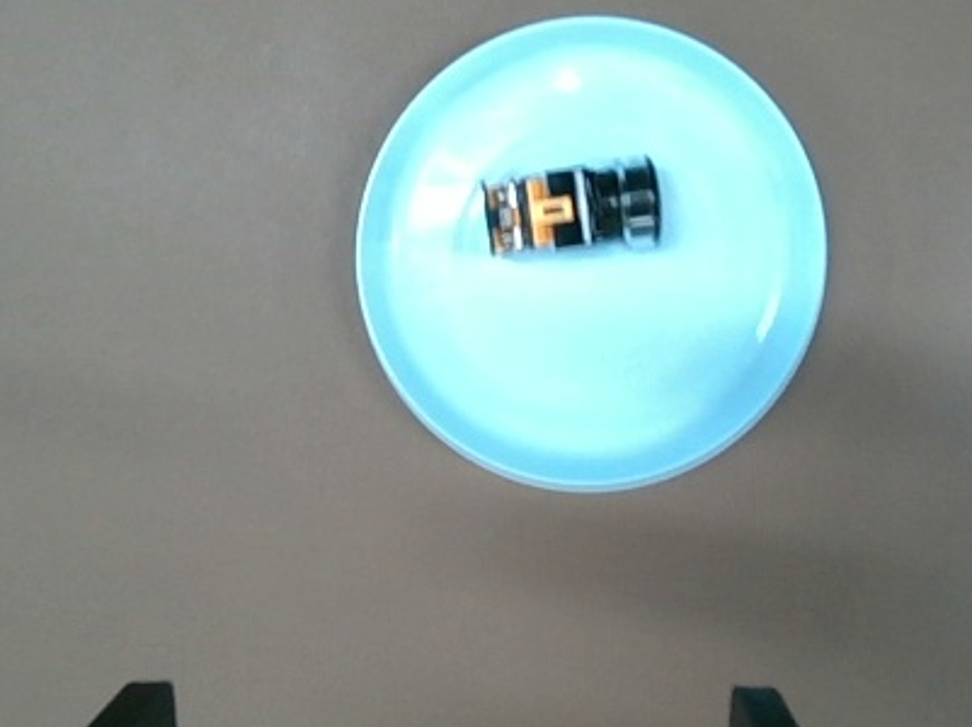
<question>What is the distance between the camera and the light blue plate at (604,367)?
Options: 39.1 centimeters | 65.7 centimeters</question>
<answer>39.1 centimeters</answer>
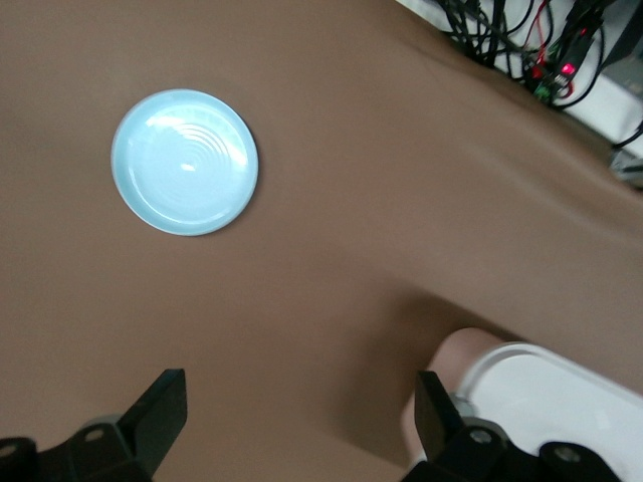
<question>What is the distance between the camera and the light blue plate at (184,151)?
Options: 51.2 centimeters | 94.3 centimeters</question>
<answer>51.2 centimeters</answer>
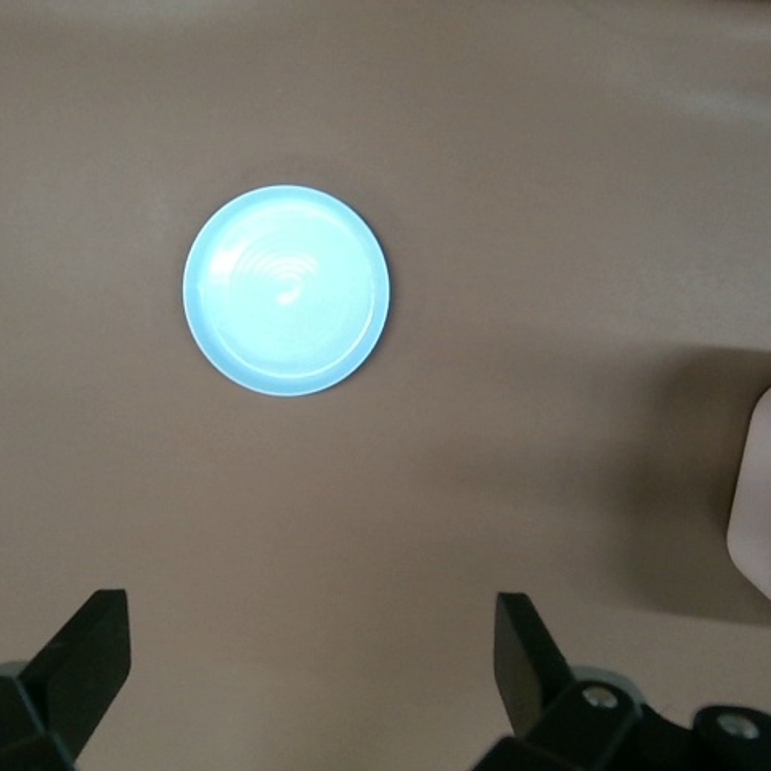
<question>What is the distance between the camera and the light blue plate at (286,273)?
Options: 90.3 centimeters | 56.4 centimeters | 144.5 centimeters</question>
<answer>56.4 centimeters</answer>
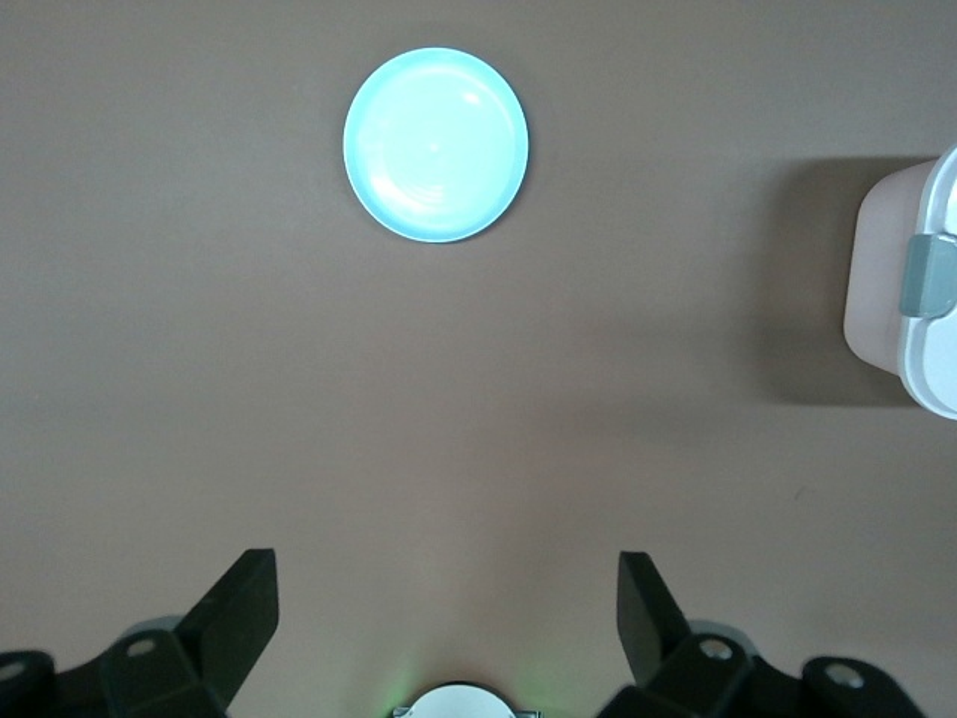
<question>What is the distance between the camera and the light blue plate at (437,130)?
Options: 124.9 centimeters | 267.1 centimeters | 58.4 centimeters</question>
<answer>58.4 centimeters</answer>
